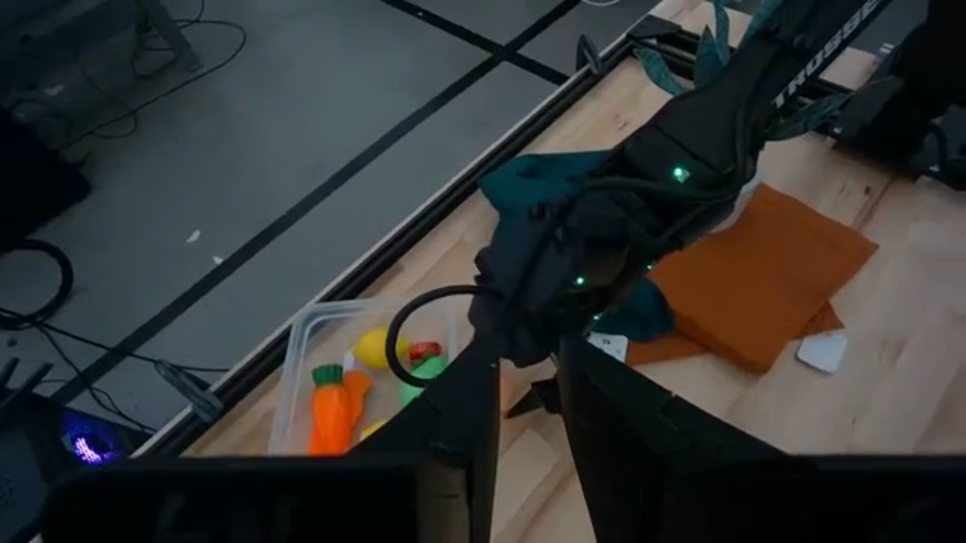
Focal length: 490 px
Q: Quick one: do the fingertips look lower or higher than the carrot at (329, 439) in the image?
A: higher
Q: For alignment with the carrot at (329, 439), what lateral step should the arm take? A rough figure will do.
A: left 16 cm
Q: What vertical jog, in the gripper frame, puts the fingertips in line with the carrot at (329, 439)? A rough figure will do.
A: down 25 cm
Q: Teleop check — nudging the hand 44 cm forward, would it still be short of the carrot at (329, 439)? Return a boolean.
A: false
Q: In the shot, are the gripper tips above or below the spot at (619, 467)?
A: above
